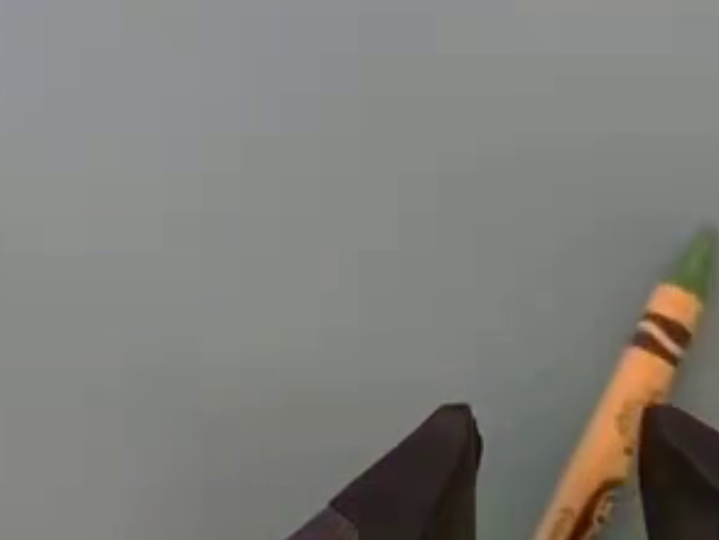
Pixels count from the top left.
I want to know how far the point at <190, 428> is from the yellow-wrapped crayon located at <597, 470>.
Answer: 76 mm
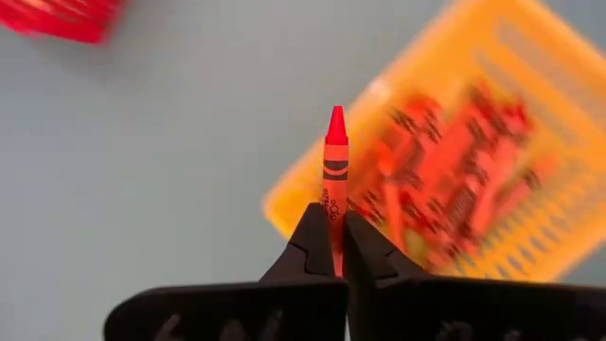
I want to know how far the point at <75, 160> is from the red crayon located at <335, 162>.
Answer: 262 mm
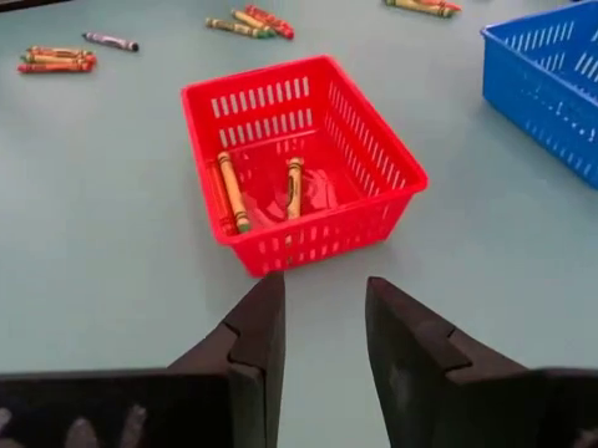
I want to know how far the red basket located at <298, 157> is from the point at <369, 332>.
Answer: 231 mm
